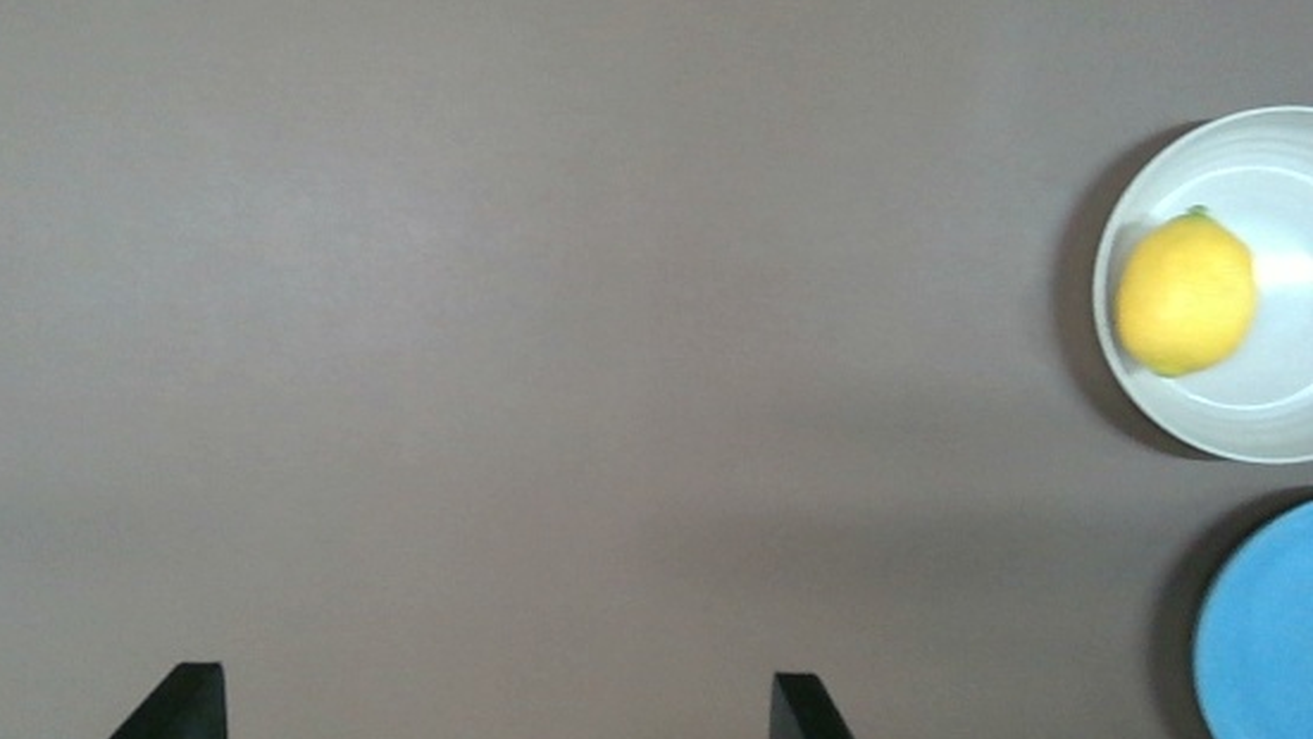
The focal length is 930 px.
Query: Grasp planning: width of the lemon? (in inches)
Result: 2.7
